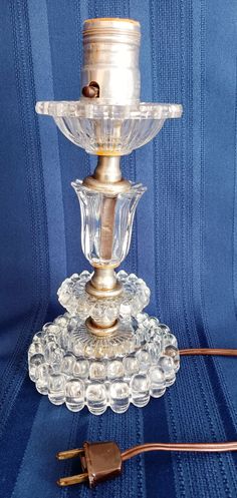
What's the end-to-end length of the fluted glass dish located at <108, 123> (cm)? 8.5
Which one is farther, camera-wise: the fluted glass dish located at <108, 123> or the crystal base foot? crystal base foot
Compute the real length of the two-prong plug. [cm] 4.0
How long is the crystal base foot at its longest point (cm)? 10.0
